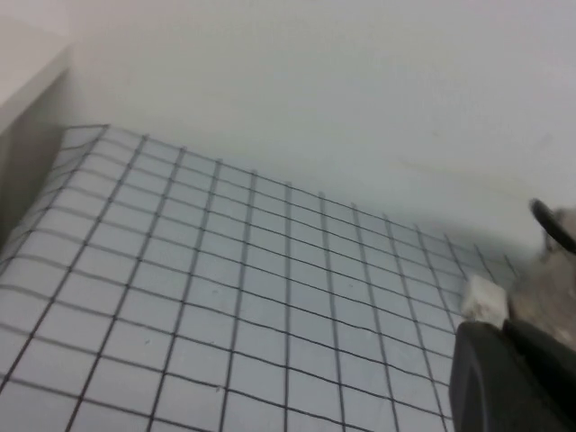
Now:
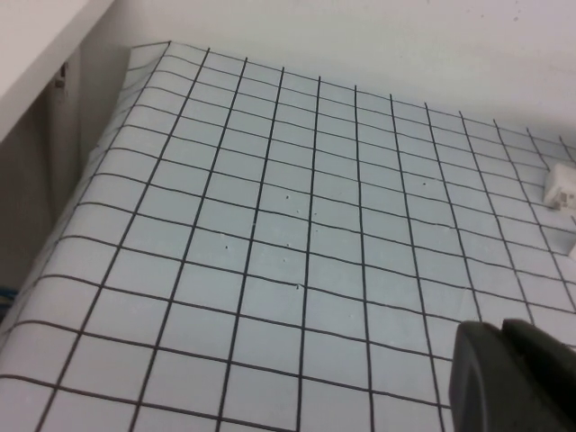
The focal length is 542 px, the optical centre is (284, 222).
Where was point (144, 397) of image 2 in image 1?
out of view
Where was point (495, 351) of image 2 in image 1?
on the gripper
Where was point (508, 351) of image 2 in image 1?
on the gripper
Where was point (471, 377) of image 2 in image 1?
on the gripper
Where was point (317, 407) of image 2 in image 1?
out of view
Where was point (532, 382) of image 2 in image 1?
on the gripper
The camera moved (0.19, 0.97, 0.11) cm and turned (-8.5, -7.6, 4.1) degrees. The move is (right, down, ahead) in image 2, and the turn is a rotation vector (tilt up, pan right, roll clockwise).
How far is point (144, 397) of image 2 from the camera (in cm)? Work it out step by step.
Match in image 1: out of view, so can't triangulate
Estimated depth ≈ 23.0 cm
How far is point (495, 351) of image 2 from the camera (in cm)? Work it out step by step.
Match in image 1: it moves with the camera, so can't triangulate
Estimated depth ≈ 9.5 cm
